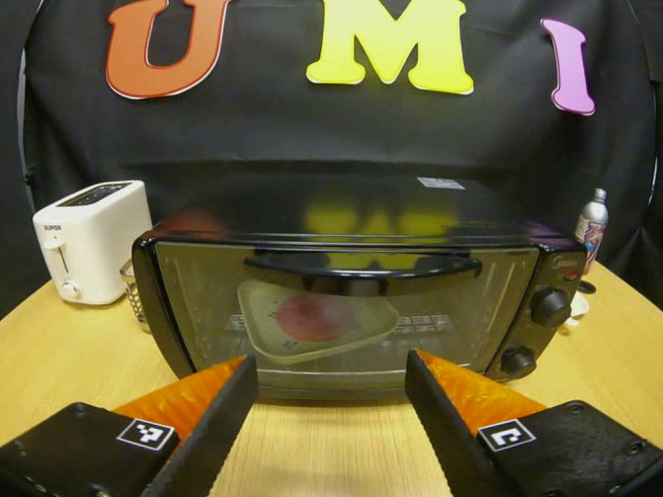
the small bottle at column 590, row 222 range from camera (m) = 0.408
sensor-to-white toaster at column 93, row 240 distance (m) = 0.319
the spot at pixel column 508, row 127 to the small bottle at column 590, row 222 dist (m) = 0.265
depth of the pale square plate at column 315, row 331 (m) = 0.206
point-to-point distance the pale square plate at column 315, row 331–the white toaster at column 93, row 240 (m) = 0.321
sensor-to-spot at pixel column 479, row 212 distance (m) = 0.229
